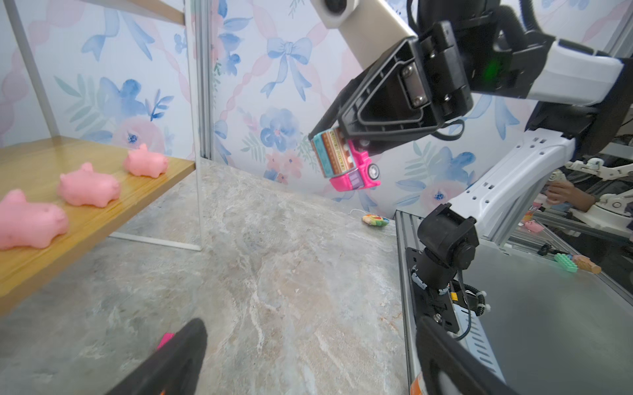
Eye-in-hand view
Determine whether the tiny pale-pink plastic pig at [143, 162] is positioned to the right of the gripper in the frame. No.
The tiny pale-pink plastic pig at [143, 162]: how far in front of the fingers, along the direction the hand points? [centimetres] 19.8
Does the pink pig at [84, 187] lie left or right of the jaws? left
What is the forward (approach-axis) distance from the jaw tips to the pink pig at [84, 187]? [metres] 0.124
